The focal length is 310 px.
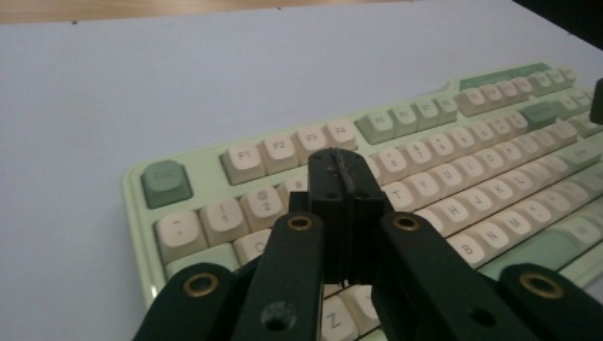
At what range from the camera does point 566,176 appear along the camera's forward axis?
0.638 feet

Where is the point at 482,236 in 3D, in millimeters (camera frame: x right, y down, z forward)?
(89, 33, 150)

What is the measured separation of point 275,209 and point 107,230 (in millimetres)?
90

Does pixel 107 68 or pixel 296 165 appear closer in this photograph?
pixel 296 165

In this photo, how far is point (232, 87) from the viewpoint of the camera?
0.801ft

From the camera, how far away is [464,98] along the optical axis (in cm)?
21.4

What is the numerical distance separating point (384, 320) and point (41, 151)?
0.682 feet

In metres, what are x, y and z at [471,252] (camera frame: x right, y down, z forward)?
(0.080, 0.038, 0.142)

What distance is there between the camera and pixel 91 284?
0.14 m

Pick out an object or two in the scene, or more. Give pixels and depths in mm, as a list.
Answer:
- keyboard [455,164]: 177 mm

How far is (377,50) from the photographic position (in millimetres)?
318

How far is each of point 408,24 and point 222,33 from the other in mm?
224

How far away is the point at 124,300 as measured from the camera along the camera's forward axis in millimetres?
136

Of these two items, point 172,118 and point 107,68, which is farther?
point 107,68

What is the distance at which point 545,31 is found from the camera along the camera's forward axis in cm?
42.9

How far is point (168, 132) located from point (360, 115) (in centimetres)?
12.6

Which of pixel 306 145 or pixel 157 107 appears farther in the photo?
pixel 157 107

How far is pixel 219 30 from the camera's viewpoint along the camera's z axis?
29.6cm
